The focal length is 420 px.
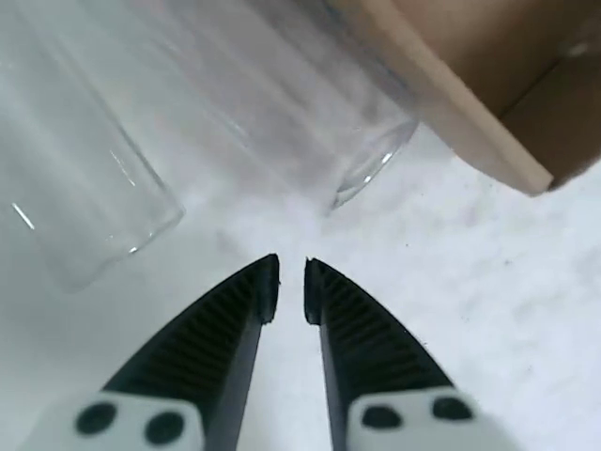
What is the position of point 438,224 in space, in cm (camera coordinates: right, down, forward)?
(4.8, -0.1, 15.8)

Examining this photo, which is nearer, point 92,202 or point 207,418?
point 207,418

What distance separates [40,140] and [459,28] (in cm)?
14.8

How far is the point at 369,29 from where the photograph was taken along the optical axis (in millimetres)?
102

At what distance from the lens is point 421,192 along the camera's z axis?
6.11 inches

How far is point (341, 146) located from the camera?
5.91 inches

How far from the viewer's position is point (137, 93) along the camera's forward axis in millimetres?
146

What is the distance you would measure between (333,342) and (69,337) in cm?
12.6

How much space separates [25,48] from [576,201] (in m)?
0.201

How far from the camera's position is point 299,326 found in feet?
0.554

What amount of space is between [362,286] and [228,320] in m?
0.070

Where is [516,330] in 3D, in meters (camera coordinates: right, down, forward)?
(0.082, 0.042, 0.169)

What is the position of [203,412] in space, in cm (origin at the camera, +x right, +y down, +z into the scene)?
(-2.0, 3.5, 7.9)

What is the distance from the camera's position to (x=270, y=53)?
5.62 inches

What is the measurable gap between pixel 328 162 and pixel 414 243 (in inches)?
1.78

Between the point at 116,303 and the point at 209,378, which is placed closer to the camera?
the point at 209,378

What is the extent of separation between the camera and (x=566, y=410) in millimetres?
179

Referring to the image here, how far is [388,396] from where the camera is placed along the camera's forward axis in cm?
8.0

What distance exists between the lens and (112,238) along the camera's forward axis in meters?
0.159

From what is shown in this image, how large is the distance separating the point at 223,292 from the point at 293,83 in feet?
0.246

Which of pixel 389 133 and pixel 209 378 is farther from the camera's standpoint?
pixel 389 133
